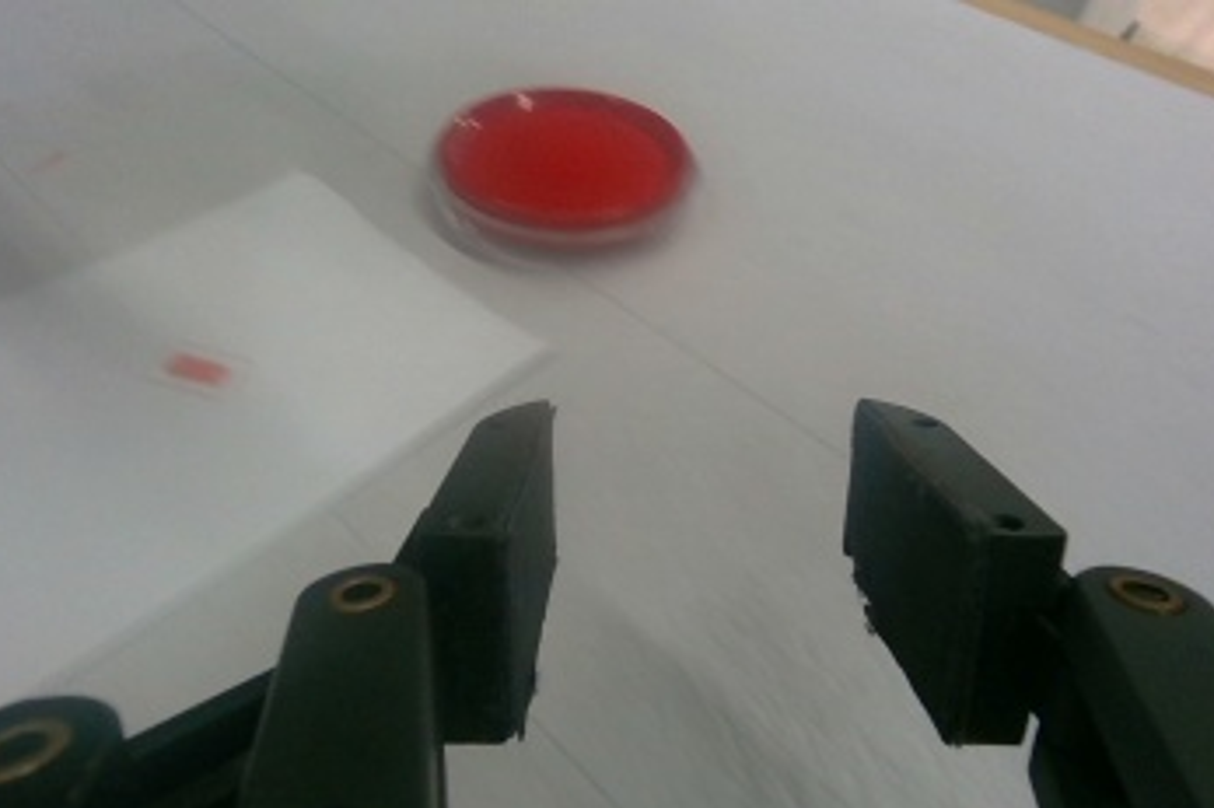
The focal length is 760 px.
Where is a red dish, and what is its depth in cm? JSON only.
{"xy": [568, 166], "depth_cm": 22.3}
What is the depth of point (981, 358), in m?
0.204
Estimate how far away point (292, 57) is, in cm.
28.0
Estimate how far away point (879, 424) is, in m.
0.092
